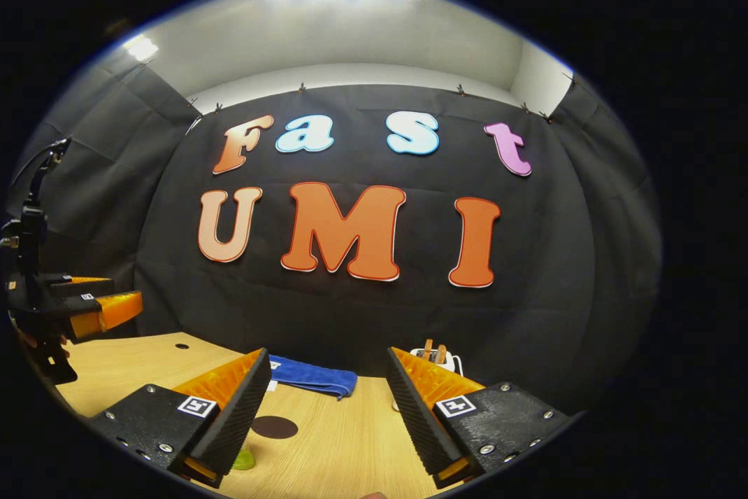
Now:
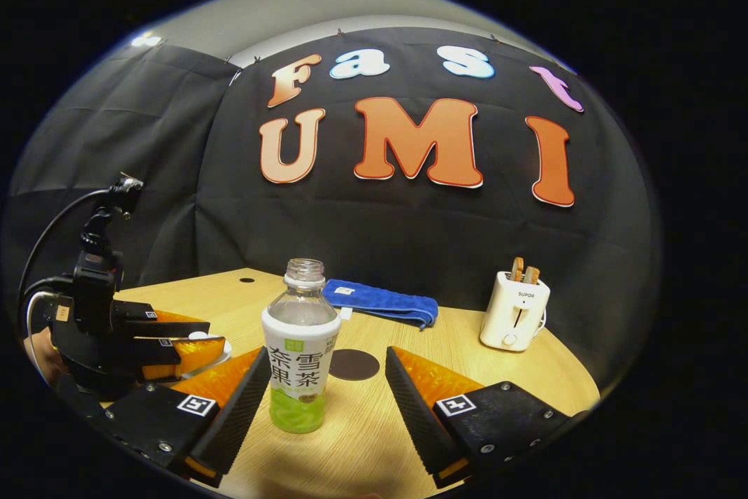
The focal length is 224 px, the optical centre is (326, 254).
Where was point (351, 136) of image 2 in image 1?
[283, 222]
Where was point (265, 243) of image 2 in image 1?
[198, 313]
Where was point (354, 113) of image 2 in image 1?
[288, 198]
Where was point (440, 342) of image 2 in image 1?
[355, 410]
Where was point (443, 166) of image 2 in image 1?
[363, 260]
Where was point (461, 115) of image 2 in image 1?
[388, 204]
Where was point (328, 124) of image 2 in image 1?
[263, 206]
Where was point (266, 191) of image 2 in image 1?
[201, 265]
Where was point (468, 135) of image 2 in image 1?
[391, 227]
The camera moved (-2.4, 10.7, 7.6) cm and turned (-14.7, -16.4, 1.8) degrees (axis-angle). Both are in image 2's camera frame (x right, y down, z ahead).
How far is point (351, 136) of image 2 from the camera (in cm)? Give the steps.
In image 1: (283, 222)
Lens distortion: too large to triangulate
Depth by eye ≈ 56.2 cm
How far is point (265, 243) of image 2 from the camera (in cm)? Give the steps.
In image 1: (198, 313)
Lens distortion: too large to triangulate
Depth by eye ≈ 78.3 cm
